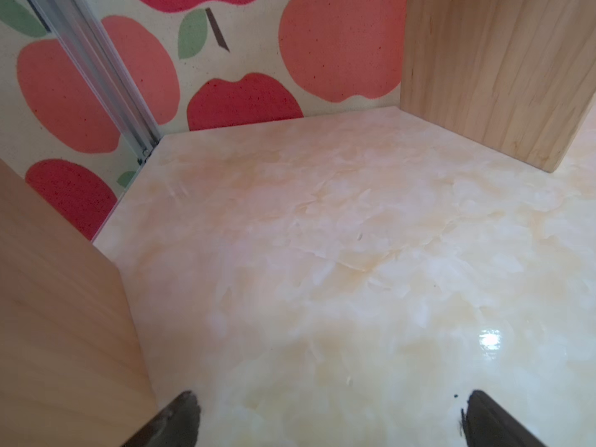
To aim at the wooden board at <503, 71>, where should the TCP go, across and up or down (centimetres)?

Right 15.9 cm, then up 10.4 cm

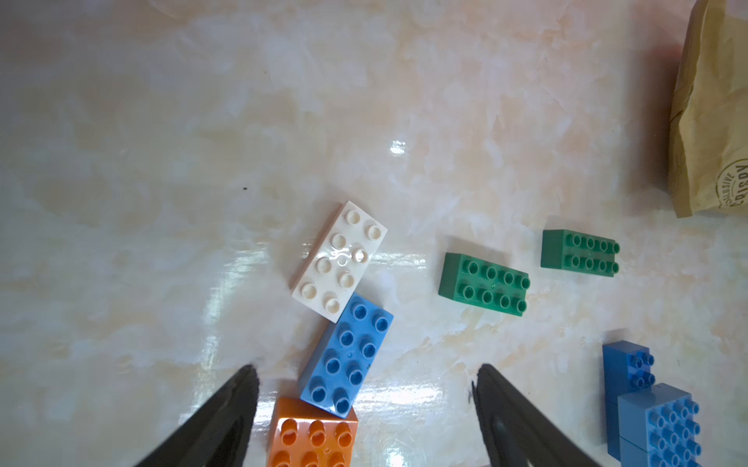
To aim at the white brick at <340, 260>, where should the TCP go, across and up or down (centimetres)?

Left 1.8 cm, then up 0.0 cm

